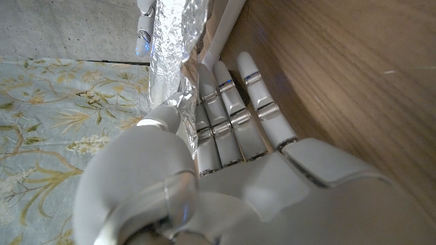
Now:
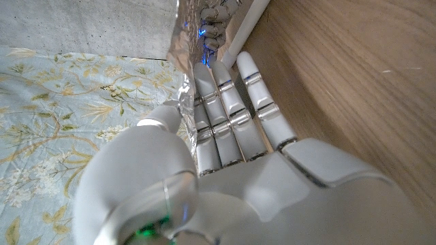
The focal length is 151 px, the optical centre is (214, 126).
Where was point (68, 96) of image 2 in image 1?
[37, 104]
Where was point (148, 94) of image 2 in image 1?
[131, 99]
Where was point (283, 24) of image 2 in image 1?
[264, 19]
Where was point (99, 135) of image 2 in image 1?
[71, 147]
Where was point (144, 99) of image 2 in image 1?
[126, 105]
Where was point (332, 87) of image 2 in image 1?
[321, 92]
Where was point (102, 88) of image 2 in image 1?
[78, 94]
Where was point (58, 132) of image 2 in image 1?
[21, 146]
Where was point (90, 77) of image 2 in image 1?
[65, 83]
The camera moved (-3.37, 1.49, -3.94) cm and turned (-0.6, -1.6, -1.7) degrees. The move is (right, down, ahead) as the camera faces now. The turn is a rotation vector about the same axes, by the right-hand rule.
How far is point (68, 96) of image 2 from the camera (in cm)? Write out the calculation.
Same point in image 1: (37, 104)
Lens distortion: small
With the camera's turn undone = (37, 104) rotated by (0.6, 1.6, 1.7) degrees = (47, 98)
Parallax in x = 47 - 68 = -21 px
Pixels from centre = 47 - 214 = -167 px
Depth = (focal length × move right - pixels from centre × move ahead) / parallax = (151 × (-3.37) - (-167) × (-3.94)) / (-21) = (-508.87 - 657.98) / (-21) = -1166.85 / (-21) = 55.6 cm
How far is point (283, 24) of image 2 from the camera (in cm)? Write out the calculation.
Same point in image 1: (264, 19)
Lens distortion: small, but non-square pixels can throw off triangulation
Depth ≈ 26.2 cm
